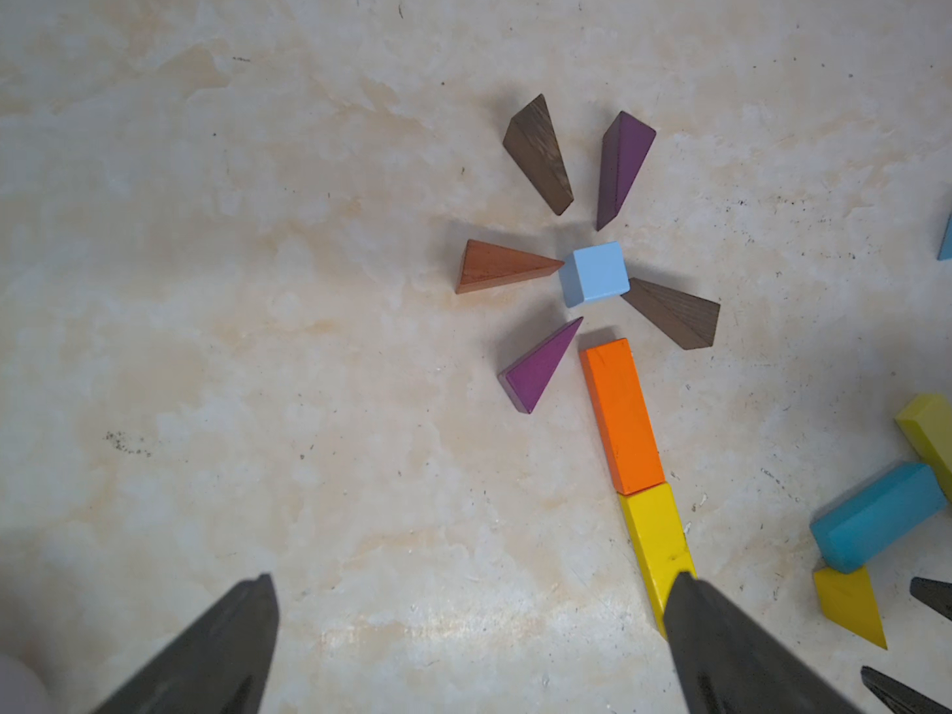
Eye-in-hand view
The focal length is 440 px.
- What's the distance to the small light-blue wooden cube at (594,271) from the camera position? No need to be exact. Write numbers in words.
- twenty-six centimetres
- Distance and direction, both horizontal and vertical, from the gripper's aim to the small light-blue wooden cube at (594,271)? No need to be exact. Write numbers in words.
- right eight centimetres, up one centimetre
